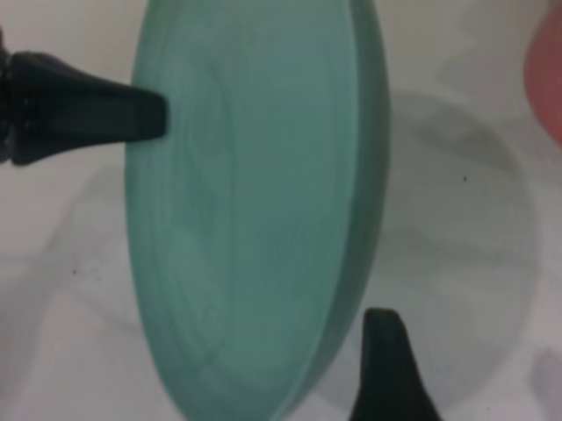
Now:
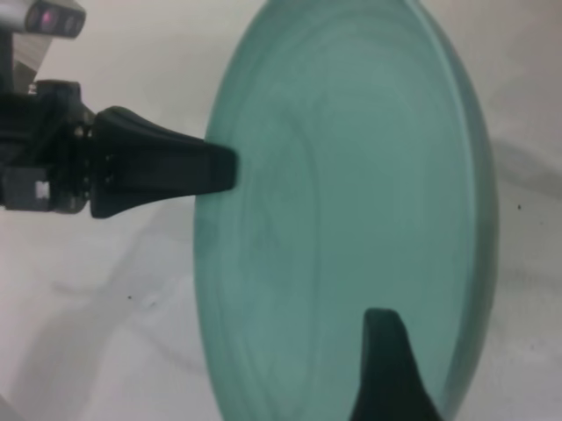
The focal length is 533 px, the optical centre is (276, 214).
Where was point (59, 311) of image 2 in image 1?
out of view
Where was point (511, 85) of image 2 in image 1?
[457, 54]
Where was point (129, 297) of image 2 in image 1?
[66, 265]
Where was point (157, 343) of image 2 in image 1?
[95, 311]
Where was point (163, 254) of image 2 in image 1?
[103, 220]
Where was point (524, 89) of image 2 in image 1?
[470, 59]
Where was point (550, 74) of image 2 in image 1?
[495, 44]
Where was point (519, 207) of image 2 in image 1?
[460, 176]
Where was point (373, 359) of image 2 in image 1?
on the gripper
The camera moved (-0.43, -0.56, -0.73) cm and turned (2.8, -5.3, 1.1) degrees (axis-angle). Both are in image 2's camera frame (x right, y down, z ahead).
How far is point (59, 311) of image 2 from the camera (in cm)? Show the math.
Same point in image 1: out of view, so can't triangulate
Depth ≈ 58.5 cm
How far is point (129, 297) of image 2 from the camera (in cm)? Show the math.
Same point in image 1: (66, 265)
Lens distortion: small
Corrected for the turn = (66, 265) rotated by (-2.8, 5.3, -1.1) degrees = (121, 293)
Shift in x = 121 - 129 = -8 px, too small to triangulate
Depth ≈ 51.8 cm
